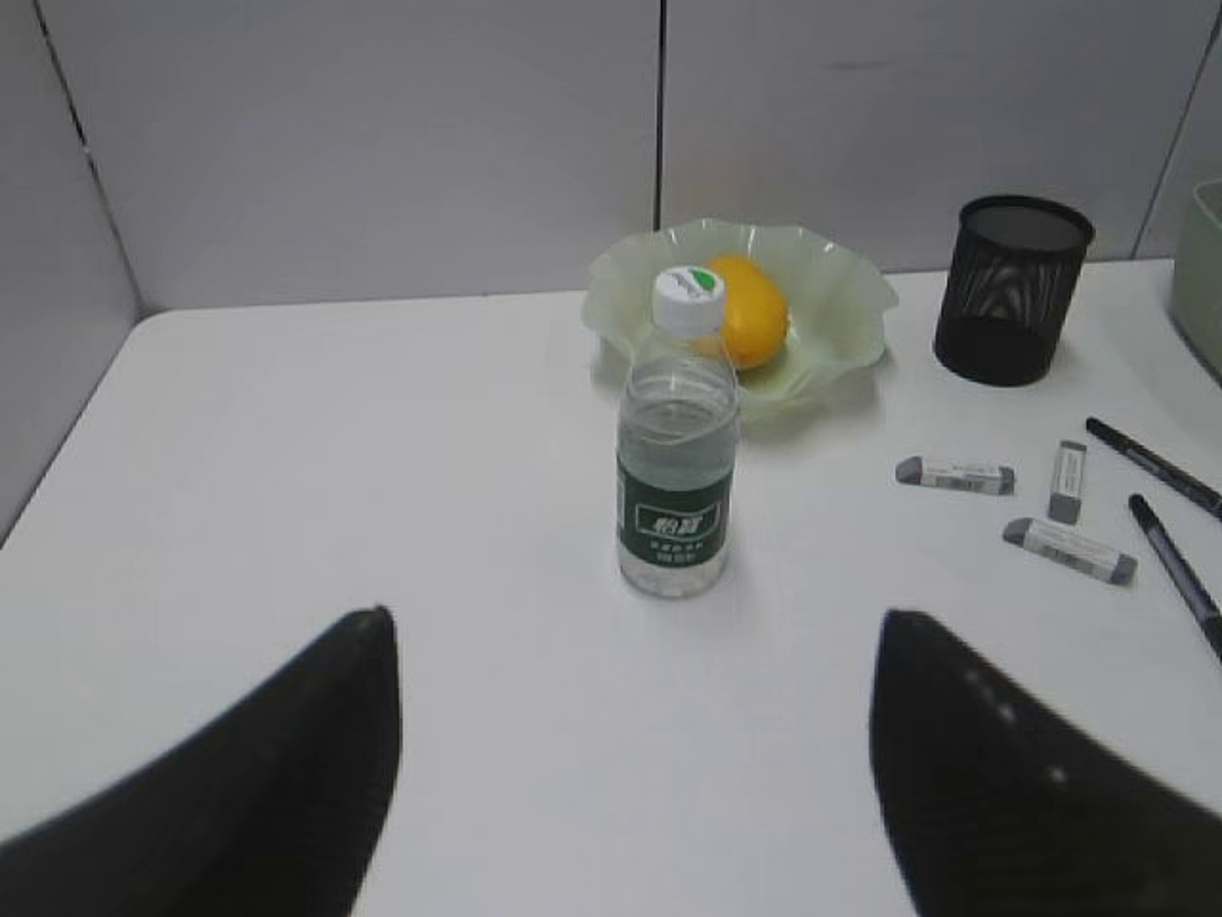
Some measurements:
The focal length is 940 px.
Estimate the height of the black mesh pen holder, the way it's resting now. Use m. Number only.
0.097
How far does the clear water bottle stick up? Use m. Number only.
0.169
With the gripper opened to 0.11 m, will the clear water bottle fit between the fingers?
Yes.
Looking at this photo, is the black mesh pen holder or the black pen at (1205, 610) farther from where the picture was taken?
black mesh pen holder
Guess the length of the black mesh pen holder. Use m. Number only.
0.128
